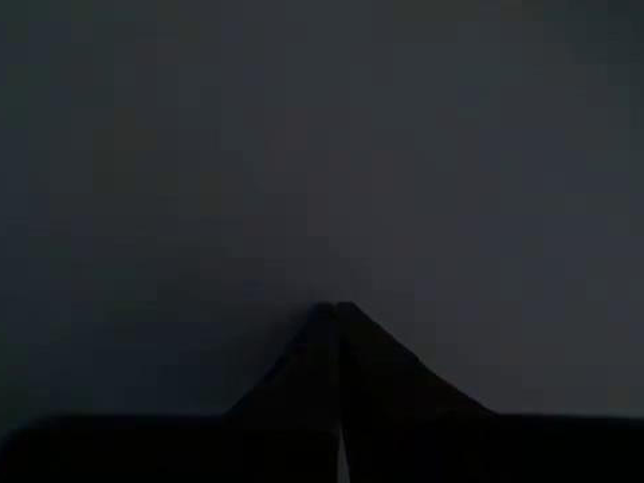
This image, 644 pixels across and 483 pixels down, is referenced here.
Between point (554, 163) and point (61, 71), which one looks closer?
point (61, 71)

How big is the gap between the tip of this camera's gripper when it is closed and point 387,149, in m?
0.044

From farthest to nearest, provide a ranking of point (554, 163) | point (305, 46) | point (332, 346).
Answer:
point (554, 163) → point (305, 46) → point (332, 346)

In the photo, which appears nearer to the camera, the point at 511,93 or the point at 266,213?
the point at 266,213

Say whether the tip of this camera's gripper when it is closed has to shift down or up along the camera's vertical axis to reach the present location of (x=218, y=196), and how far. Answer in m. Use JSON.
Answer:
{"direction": "up", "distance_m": 0.029}

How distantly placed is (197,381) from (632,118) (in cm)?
14.5

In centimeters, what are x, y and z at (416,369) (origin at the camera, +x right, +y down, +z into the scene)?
(1.5, 2.1, 7.1)

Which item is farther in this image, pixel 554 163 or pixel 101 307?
pixel 554 163

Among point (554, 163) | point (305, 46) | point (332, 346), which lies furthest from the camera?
point (554, 163)

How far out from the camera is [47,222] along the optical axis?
3.25 inches

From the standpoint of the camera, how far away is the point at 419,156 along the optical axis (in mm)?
112

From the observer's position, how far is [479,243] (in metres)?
0.115

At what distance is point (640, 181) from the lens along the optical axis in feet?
0.447

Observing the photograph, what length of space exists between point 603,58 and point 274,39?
10.2 centimetres

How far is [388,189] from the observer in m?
0.108

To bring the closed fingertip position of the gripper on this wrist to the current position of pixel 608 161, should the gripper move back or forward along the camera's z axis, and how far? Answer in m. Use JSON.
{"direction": "forward", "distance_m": 0.024}

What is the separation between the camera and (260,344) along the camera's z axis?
3.68 inches

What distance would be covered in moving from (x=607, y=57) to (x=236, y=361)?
141 millimetres

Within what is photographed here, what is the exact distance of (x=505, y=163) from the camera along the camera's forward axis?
0.121 meters

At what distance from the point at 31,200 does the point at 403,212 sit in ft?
0.267

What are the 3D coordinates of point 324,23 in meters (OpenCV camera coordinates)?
(0.000, -0.054, 0.109)

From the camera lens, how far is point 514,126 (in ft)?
0.405

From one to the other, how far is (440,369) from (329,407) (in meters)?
0.054

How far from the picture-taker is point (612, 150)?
134 millimetres

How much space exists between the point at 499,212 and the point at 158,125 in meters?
0.087

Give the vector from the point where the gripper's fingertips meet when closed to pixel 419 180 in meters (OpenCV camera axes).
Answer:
(0.022, -0.034, 0.002)

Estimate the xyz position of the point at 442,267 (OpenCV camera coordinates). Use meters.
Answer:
(0.029, 0.006, 0.110)
